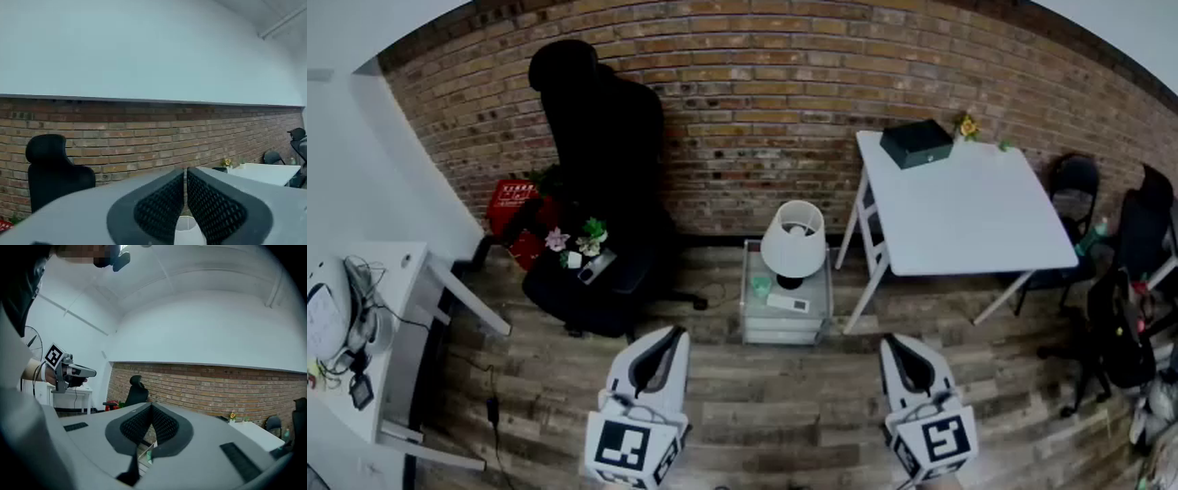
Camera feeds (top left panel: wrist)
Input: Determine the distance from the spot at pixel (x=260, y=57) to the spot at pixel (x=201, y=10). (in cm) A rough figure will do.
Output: About 119 centimeters.
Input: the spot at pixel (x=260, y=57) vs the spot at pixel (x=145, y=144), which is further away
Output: The spot at pixel (x=260, y=57).
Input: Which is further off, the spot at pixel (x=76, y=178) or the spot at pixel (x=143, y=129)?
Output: The spot at pixel (x=143, y=129).
